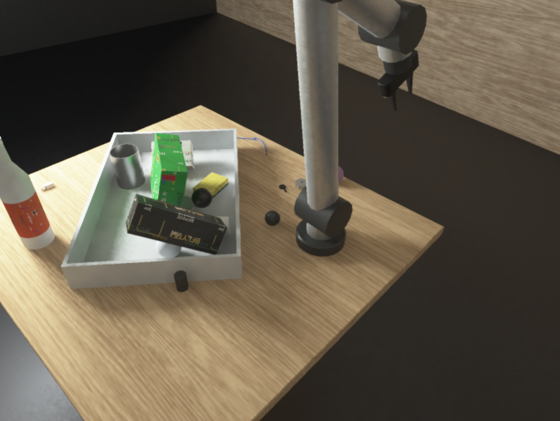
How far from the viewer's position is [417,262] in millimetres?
2012

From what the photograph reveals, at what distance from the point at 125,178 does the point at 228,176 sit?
1.000ft

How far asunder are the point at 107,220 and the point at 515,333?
1560 mm

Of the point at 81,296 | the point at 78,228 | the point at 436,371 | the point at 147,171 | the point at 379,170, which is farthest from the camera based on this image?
the point at 379,170

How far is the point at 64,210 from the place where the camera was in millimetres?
1246

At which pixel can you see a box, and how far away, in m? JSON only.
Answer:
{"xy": [168, 169], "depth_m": 1.070}

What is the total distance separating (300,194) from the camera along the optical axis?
1.08 meters

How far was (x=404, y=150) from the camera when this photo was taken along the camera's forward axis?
9.087 feet

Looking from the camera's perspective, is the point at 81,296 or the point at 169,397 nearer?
the point at 169,397

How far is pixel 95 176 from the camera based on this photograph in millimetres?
1378

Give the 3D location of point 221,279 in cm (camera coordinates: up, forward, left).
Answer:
(-16.5, 105.2, 14.1)

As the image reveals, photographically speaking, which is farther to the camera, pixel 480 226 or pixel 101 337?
pixel 480 226

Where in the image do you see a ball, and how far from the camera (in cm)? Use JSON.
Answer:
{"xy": [201, 197], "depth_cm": 118.9}

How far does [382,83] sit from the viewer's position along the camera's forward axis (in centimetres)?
102.2

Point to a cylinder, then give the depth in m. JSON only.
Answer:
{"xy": [181, 281], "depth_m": 0.997}

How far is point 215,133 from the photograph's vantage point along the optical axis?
4.799ft

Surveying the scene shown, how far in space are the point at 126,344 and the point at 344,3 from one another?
78.4 cm

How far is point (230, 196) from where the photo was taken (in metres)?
1.30

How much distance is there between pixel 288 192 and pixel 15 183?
70.8 centimetres

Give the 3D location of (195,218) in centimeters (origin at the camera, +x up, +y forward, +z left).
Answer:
(-2.0, 101.8, 19.6)
